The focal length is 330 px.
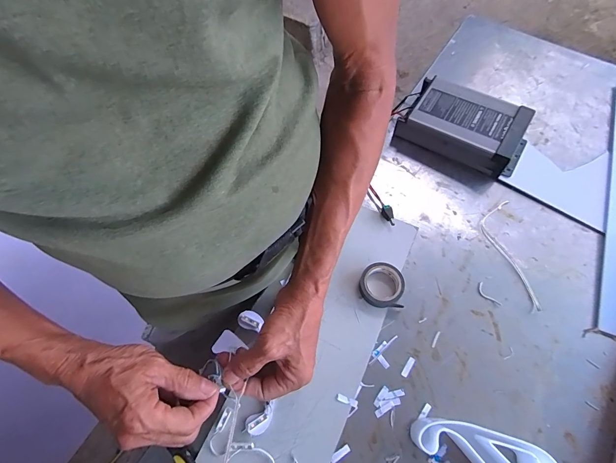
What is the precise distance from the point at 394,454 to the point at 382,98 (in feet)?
1.280

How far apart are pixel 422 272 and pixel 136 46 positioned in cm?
41.6

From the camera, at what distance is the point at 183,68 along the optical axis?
0.182 metres

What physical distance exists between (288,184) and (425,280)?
27.5 cm

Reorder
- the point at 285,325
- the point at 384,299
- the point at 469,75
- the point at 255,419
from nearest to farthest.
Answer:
the point at 285,325, the point at 255,419, the point at 384,299, the point at 469,75

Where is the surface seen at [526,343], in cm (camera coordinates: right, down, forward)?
(28.1, 14.4, 42.1)

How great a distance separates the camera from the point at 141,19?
152mm

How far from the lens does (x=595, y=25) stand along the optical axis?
1753mm

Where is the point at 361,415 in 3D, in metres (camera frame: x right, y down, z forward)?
(0.064, 0.219, 0.390)

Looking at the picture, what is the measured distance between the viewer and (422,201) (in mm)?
509

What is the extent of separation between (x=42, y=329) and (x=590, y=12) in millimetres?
2696

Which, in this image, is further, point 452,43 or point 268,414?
point 452,43

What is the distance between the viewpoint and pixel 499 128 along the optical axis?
19.43 inches

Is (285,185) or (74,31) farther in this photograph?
(285,185)

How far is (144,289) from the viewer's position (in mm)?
293

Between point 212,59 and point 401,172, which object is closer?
point 212,59

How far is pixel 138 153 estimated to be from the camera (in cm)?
22.4

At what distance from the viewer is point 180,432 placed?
0.286m

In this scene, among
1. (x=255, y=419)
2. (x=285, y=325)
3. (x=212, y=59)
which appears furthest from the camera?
(x=255, y=419)

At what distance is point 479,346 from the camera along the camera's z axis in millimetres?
419

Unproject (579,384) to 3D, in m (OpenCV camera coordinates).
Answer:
(0.332, 0.187, 0.400)

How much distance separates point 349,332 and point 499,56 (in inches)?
23.44

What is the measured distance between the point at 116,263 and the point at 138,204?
2.37 inches
